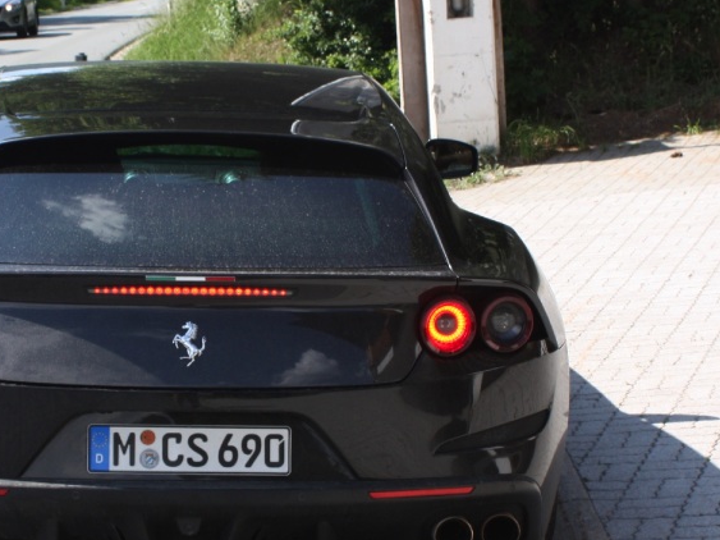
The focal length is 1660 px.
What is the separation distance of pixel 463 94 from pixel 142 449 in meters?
10.6

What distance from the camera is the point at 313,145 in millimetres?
4660

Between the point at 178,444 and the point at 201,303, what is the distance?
13.8 inches

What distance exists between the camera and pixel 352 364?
163 inches

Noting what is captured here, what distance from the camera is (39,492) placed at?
13.2 feet

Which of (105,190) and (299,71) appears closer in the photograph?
(105,190)

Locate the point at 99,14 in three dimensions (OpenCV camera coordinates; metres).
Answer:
(-9.69, -9.50, 61.46)

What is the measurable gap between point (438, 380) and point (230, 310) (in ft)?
1.84

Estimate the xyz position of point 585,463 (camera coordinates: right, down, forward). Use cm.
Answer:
(80, 70, 602)

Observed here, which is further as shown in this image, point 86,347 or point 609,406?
point 609,406

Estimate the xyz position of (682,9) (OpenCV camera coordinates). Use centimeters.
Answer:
(330, -267, 1758)

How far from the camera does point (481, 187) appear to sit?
13640 mm

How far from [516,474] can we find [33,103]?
1877mm

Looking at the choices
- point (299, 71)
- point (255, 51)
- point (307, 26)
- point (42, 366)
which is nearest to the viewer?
point (42, 366)

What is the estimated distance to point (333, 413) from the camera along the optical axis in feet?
13.5

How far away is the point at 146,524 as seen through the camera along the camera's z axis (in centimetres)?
407

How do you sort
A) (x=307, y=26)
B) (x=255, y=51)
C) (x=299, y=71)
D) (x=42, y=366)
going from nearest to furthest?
1. (x=42, y=366)
2. (x=299, y=71)
3. (x=307, y=26)
4. (x=255, y=51)

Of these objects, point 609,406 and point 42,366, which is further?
point 609,406

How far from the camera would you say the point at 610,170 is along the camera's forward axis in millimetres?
13803

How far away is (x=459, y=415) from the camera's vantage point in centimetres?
424

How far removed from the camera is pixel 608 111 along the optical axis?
1643 cm

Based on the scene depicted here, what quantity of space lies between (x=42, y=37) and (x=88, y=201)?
131ft

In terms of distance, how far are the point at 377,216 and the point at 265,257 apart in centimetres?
40
